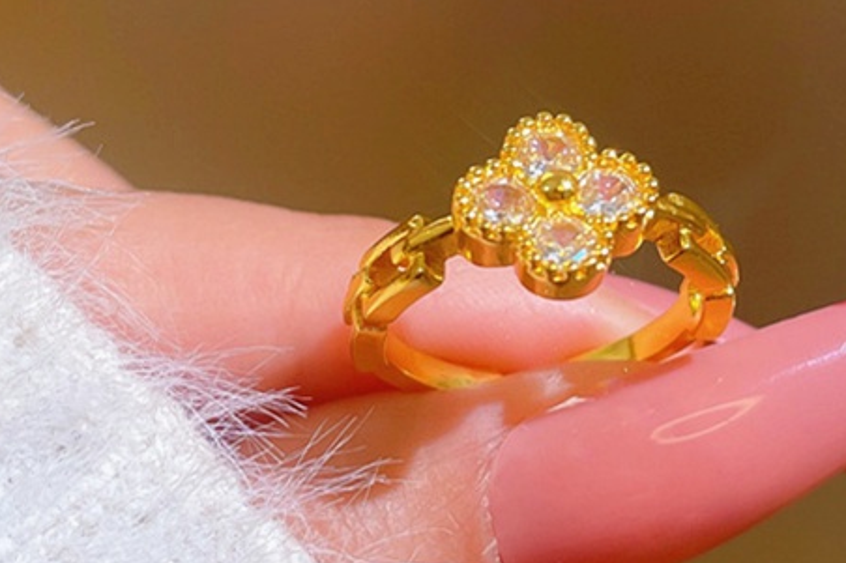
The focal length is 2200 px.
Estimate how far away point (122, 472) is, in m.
0.117
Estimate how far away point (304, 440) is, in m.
0.128
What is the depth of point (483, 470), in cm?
12.1
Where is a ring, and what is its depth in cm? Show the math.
Position in the image: (547, 247)
Edges: (352, 285), (712, 221)
Span in the image = sqrt((712 - 352)^2 + (285 - 221)^2) = 366 px
Physical span: about 1.9 cm
Depth = focal length * physical span / span in the image = 2200 * 1.9 / 366 = 11.4 cm
